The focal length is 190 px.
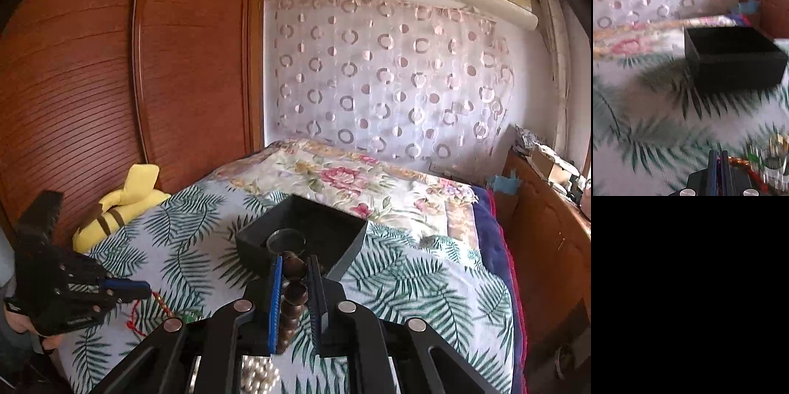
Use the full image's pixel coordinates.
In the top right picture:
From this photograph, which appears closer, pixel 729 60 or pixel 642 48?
pixel 729 60

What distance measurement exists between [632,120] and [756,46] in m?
0.234

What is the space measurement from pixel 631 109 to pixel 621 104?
0.021 meters

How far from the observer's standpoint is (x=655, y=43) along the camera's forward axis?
1.087 m

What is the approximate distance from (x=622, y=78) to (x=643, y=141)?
13.7 cm

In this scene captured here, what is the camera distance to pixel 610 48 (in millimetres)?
1070

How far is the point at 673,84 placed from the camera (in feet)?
0.903

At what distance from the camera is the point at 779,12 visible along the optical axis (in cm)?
154.0

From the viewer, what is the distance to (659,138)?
20.0cm

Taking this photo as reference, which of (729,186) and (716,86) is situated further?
(716,86)

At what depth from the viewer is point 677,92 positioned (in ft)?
0.852

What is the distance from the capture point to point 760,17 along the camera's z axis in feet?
5.892

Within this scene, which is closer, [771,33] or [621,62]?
[621,62]

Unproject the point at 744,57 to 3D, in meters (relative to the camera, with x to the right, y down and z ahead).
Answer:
(0.064, -0.049, 0.221)

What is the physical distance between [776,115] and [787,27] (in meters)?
1.626

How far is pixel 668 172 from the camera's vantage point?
0.169 metres

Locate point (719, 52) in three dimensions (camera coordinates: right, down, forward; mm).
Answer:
(50, -81, 332)
